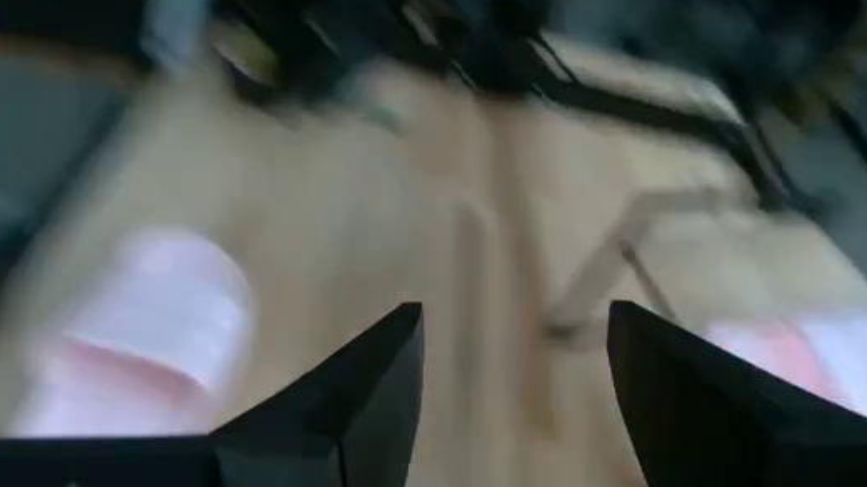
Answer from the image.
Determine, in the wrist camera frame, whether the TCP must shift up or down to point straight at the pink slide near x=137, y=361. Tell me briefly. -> Direction: down.
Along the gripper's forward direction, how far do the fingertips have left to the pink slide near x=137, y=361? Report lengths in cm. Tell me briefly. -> Still 17.3 centimeters.
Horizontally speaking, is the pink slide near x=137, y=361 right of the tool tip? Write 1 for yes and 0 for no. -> 0
